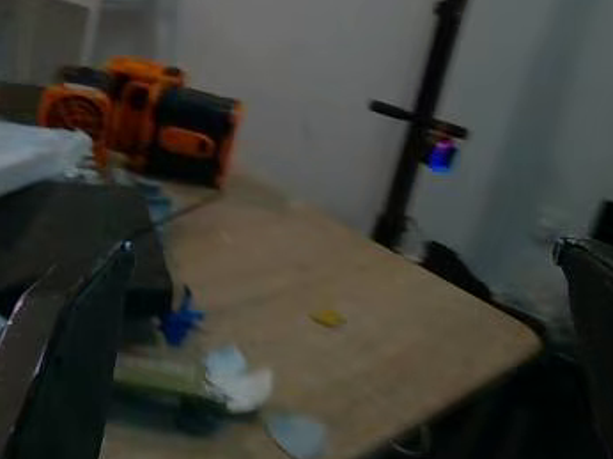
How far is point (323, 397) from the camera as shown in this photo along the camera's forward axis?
0.428 m

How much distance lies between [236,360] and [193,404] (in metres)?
0.048

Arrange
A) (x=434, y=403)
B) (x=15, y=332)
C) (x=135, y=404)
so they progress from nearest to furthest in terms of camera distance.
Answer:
1. (x=15, y=332)
2. (x=135, y=404)
3. (x=434, y=403)

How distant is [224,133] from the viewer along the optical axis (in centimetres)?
66.1

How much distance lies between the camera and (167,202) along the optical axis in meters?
0.594

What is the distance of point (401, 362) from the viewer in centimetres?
48.6

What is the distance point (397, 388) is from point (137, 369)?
0.534ft

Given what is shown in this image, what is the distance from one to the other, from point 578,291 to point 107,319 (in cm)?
6.5

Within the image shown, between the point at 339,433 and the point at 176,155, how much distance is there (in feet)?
1.129

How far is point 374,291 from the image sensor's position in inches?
22.72

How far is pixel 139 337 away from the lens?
42.0cm

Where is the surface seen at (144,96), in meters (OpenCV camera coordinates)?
(-0.148, -0.120, 0.644)

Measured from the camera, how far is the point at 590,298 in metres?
0.101

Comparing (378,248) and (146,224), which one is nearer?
(146,224)

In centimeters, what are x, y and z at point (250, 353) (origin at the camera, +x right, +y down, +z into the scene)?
(-3.5, 7.5, 45.0)

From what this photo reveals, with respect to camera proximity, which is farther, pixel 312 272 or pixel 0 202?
pixel 312 272

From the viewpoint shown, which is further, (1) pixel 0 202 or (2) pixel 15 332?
(1) pixel 0 202

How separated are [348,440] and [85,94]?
391 mm

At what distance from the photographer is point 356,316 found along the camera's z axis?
1.746ft

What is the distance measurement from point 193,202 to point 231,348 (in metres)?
0.235

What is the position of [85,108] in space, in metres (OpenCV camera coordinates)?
(-0.200, -0.109, 0.641)

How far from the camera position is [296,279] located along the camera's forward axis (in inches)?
22.24

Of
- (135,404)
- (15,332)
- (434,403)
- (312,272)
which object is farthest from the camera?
(312,272)
